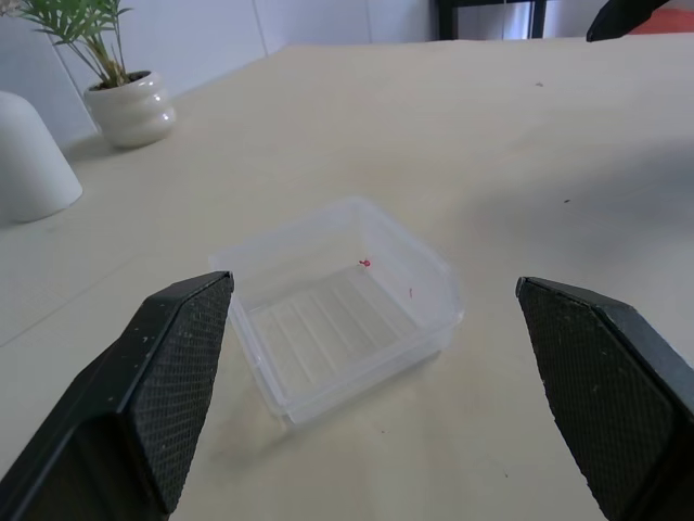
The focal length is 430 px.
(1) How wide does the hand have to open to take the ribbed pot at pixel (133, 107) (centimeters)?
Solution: 9.9 cm
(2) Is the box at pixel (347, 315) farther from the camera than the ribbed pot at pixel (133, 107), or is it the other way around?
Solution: the ribbed pot
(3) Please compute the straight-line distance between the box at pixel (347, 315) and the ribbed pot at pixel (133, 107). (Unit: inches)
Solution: 18.8 in
